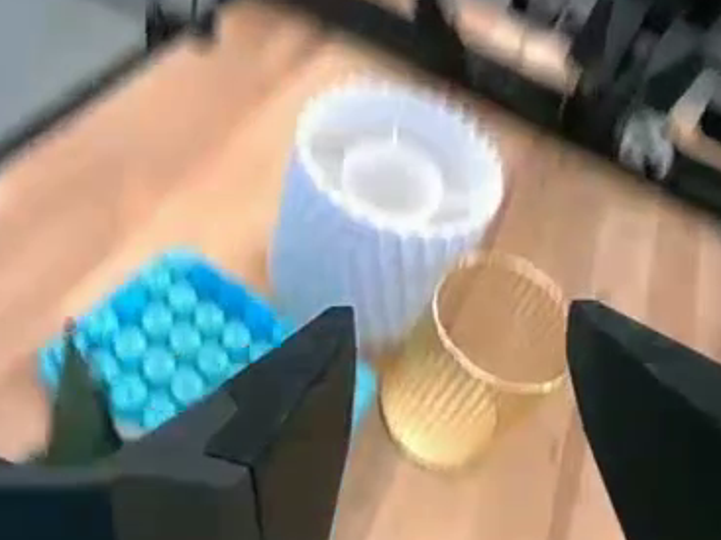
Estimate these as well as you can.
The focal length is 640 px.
(1) Give me the in-plane correction for aiming the gripper at the gold cup.
Solution: 2.5 cm right, 11.7 cm down
(2) Along the approach direction, how far is the gold cup past the fingertips?
Solution: 16.7 cm
